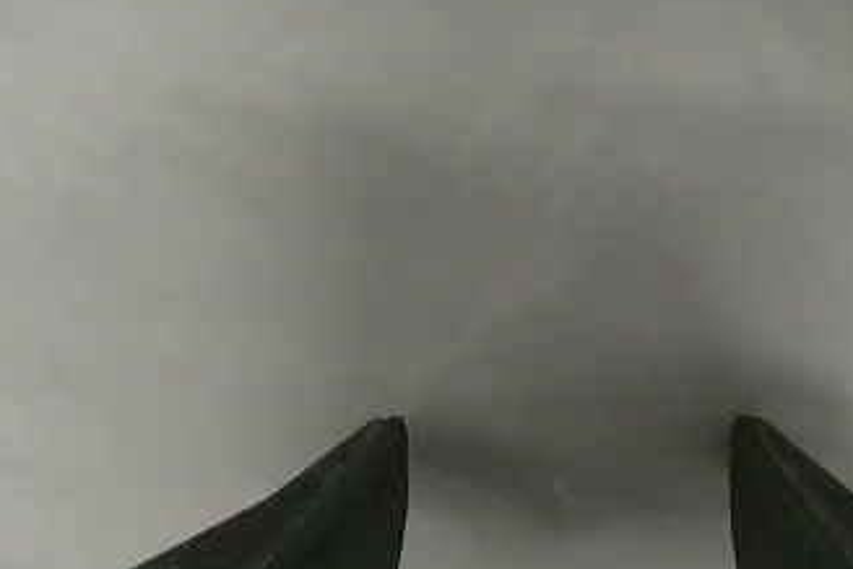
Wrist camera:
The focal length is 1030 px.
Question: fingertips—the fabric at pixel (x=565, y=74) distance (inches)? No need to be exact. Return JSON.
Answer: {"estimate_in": 2}

